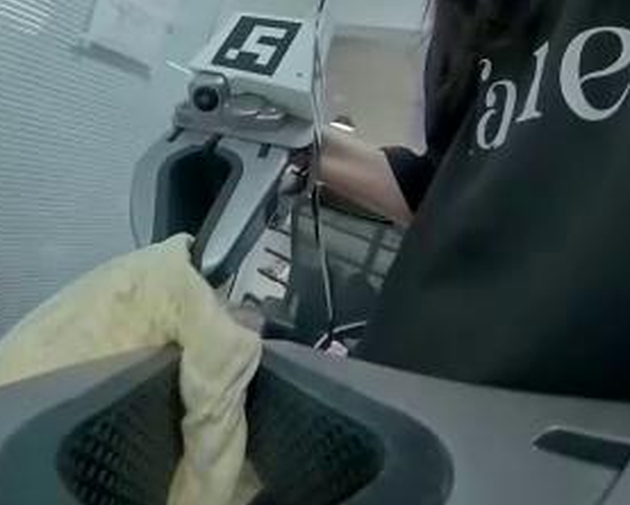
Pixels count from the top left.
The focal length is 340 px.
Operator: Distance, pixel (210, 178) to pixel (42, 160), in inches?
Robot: 40.8 in
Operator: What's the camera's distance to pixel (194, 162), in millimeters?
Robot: 209 mm
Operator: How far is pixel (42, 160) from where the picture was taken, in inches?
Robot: 33.3 in
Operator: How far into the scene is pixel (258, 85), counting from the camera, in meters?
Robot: 0.199 m
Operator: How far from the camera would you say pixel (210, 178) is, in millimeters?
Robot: 225 mm
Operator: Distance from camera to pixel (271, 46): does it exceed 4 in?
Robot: yes
